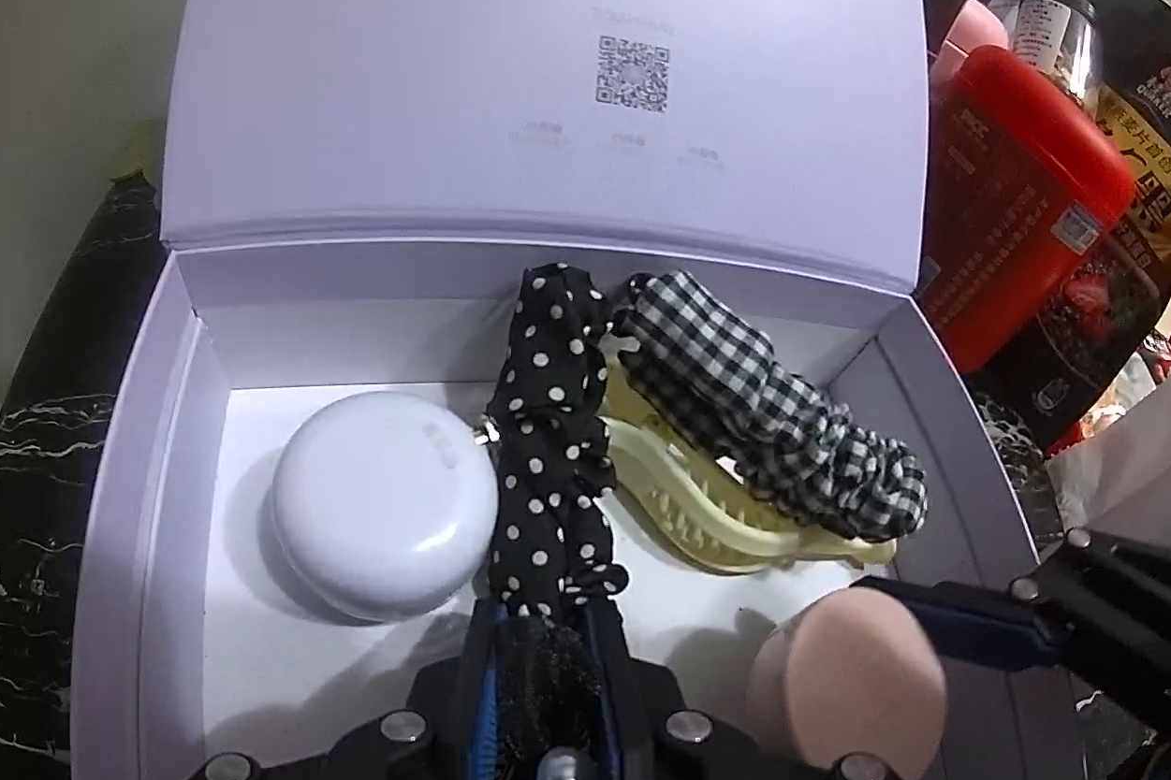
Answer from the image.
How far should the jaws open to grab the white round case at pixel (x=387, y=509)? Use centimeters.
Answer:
4.9 centimeters
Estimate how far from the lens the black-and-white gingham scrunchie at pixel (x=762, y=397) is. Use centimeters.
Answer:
12.7 centimeters
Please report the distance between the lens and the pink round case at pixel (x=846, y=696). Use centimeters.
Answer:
10.0 centimeters
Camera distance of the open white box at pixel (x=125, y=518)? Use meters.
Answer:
0.086 meters
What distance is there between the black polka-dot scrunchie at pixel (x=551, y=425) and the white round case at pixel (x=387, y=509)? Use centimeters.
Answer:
4.0 centimeters
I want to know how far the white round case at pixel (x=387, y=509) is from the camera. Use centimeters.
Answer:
11.1 centimeters
